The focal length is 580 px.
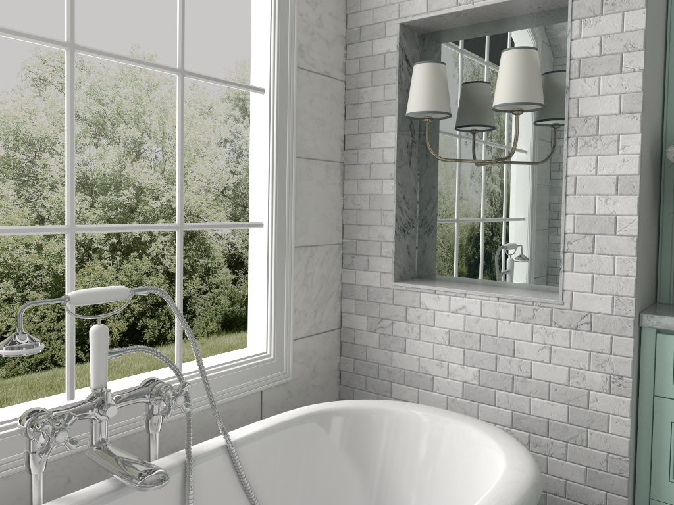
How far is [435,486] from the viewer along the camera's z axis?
195 centimetres

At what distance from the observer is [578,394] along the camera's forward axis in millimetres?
2024

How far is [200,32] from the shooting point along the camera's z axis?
325 inches

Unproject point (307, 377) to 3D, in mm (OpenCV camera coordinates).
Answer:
(-125, 639, 2486)

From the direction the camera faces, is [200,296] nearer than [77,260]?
No

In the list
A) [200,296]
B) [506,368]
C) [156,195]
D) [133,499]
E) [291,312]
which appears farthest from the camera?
[200,296]

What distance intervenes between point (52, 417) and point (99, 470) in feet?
1.41

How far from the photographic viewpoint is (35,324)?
21.7ft

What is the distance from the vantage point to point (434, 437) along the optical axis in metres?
2.02

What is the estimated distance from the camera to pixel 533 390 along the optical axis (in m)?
2.12

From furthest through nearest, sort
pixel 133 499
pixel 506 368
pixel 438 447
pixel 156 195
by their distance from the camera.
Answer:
1. pixel 156 195
2. pixel 506 368
3. pixel 438 447
4. pixel 133 499

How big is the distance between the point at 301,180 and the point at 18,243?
5.25 metres

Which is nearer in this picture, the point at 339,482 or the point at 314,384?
the point at 339,482

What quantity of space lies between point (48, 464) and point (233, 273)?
7.35 metres

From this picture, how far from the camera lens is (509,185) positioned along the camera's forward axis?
2.35 metres

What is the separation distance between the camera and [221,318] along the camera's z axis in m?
8.77

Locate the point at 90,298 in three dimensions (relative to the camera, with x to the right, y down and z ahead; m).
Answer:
(-0.64, 0.18, 1.51)

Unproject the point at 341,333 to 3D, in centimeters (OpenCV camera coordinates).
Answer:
(2, 48, 266)

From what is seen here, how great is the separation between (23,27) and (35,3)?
0.32 m

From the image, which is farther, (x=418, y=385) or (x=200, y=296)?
(x=200, y=296)

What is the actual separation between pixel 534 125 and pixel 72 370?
6.03 feet

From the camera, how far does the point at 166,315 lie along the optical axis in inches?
315

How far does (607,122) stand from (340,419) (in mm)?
1377
